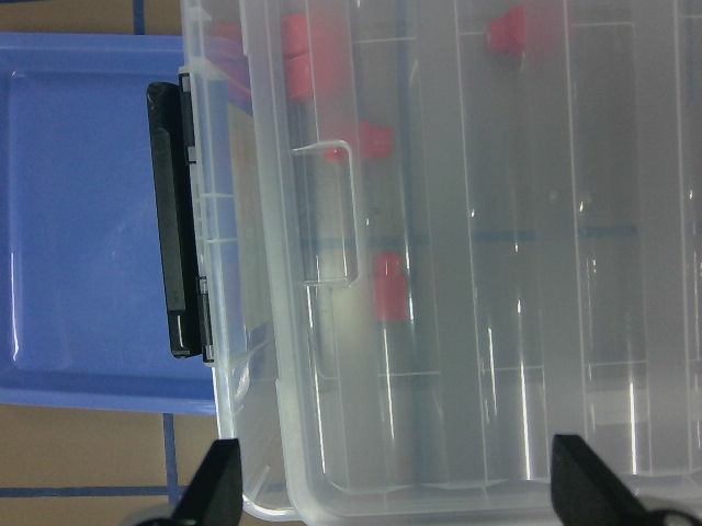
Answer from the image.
- What depth does the camera see point <56, 185> at?
- 18.6 inches
- So is point <121, 180> further from the camera than 30 inches, would you say? Reply YES or NO.
- NO
- At what distance from the camera does point <135, 82> appear?
- 18.2 inches
- Could you estimate how far point <71, 22> is from the camera?
- 18.1 inches
- How much more depth does point <26, 178> have than point <167, 98>?
- 6.1 inches
- What distance is point <79, 354> from the camera at?
- 19.1 inches
